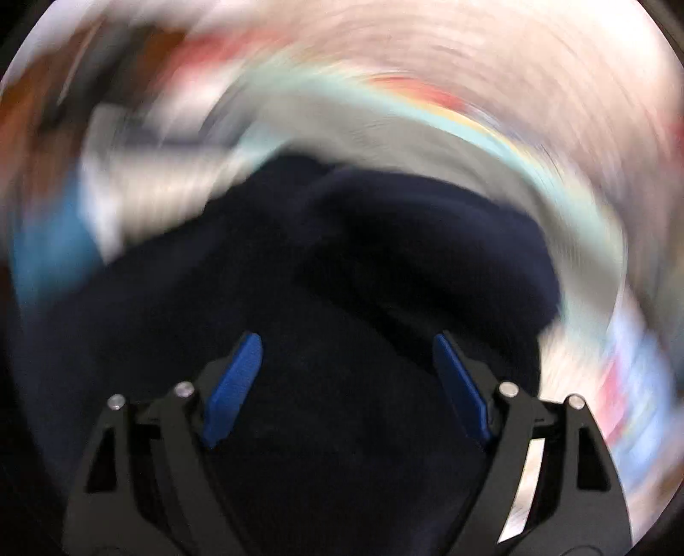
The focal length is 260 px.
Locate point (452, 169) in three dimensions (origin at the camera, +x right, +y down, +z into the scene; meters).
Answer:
(0.203, -0.199, 0.450)

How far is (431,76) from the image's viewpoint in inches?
35.16

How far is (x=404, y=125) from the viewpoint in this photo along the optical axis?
0.479m

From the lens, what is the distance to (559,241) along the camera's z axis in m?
0.393

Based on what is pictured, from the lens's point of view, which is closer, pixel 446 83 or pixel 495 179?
pixel 495 179

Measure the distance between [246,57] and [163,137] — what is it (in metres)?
0.559

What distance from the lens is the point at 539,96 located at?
71.6cm

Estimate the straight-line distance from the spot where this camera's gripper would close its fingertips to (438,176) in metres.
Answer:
0.432

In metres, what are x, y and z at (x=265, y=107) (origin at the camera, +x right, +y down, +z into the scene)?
(-0.206, -0.427, 0.564)

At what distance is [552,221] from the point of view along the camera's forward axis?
0.393 m

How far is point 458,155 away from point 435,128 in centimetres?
7.7

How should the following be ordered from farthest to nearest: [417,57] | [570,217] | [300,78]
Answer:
[417,57]
[300,78]
[570,217]

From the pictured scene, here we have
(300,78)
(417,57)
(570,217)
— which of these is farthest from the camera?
(417,57)

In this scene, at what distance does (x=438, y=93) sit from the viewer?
577 mm

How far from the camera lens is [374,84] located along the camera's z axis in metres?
0.548

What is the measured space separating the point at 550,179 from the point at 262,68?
2.869 ft

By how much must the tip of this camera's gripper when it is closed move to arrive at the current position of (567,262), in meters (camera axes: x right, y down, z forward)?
(0.442, -0.058, 0.261)

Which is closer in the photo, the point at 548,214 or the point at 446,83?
the point at 548,214

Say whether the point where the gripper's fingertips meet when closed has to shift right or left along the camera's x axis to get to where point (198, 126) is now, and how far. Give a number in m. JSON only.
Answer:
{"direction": "left", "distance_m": 0.302}

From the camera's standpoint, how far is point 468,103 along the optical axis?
58.9 centimetres

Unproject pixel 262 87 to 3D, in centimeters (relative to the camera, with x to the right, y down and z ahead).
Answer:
(-23.7, -53.1, 59.8)

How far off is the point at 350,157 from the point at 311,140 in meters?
0.103

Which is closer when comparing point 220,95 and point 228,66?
point 220,95

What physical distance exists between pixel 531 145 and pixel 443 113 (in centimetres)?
20.6

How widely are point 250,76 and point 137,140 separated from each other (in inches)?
17.57

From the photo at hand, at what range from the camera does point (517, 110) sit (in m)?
0.816
